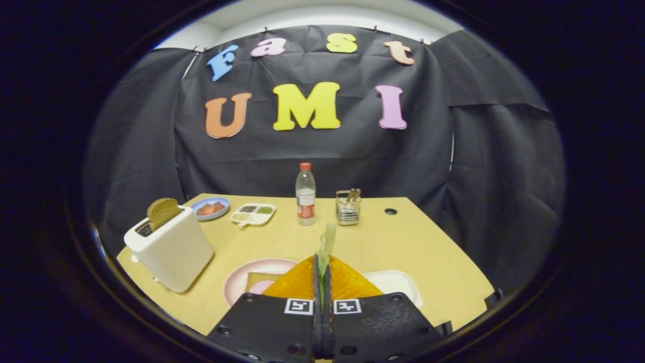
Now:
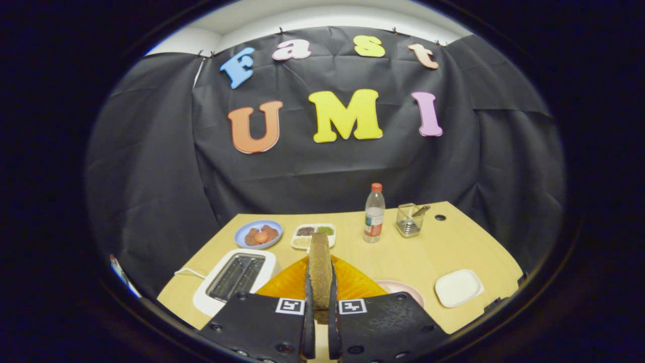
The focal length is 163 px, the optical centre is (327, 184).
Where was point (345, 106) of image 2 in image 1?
[306, 97]
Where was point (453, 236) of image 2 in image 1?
[401, 233]
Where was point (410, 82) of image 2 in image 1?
[378, 76]
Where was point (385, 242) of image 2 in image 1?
[318, 227]
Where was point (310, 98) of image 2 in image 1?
[274, 90]
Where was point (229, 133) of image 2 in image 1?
[203, 120]
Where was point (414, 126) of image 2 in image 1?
[374, 118]
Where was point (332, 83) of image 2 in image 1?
[297, 77]
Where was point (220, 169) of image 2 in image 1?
[193, 152]
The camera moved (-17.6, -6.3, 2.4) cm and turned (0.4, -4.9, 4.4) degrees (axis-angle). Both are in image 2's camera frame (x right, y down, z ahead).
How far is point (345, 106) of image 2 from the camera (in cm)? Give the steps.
Same point in image 1: (306, 97)
Lens distortion: too large to triangulate
Depth by eye ≈ 72.0 cm
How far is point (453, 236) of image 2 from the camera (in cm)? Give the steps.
Same point in image 1: (401, 233)
Lens distortion: too large to triangulate
Depth by eye ≈ 43.9 cm
